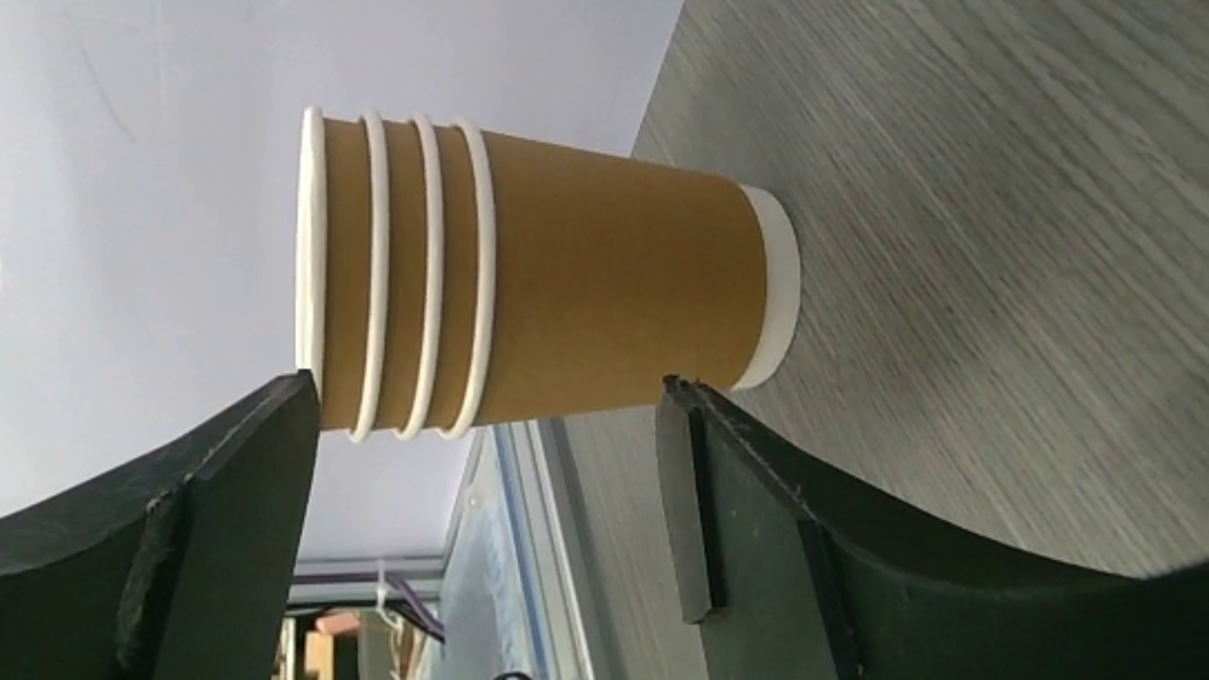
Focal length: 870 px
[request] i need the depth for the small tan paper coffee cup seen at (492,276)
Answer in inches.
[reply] 7.7 inches.
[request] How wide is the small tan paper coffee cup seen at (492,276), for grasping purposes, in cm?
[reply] 7.0 centimetres.
